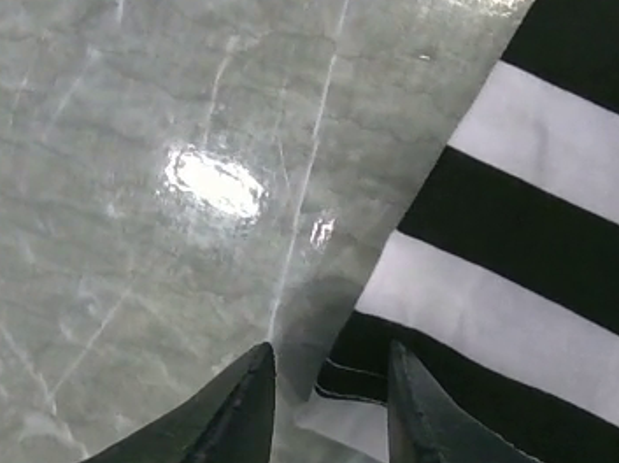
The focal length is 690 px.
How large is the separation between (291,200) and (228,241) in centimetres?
1.7

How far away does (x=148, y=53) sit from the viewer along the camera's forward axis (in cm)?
14.8

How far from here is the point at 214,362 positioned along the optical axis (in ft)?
0.526

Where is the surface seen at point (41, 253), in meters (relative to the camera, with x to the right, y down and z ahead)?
(-0.063, 0.005, 0.165)

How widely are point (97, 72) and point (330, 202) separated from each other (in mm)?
57

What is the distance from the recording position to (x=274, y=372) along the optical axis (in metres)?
0.153

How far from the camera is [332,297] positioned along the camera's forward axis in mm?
150

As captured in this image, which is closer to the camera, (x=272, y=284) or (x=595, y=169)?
(x=595, y=169)

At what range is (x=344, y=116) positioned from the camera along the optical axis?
5.55 inches

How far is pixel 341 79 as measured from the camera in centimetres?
14.0

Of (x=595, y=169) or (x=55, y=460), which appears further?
(x=55, y=460)

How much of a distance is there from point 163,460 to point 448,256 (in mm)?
77

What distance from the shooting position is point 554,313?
13.9 centimetres

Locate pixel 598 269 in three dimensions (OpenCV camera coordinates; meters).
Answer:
(0.058, 0.008, 0.134)

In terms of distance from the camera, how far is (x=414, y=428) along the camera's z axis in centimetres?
9.6

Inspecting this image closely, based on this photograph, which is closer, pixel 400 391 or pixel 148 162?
pixel 400 391

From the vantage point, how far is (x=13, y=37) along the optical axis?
155 mm

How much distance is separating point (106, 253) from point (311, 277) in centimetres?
4.9

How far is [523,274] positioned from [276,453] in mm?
72

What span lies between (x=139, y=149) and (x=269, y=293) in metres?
0.042

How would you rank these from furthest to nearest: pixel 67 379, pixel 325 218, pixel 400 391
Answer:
1. pixel 67 379
2. pixel 325 218
3. pixel 400 391

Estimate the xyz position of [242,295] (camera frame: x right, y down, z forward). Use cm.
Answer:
(-1.5, 1.4, 15.5)

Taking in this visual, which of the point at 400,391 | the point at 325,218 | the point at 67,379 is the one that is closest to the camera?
the point at 400,391
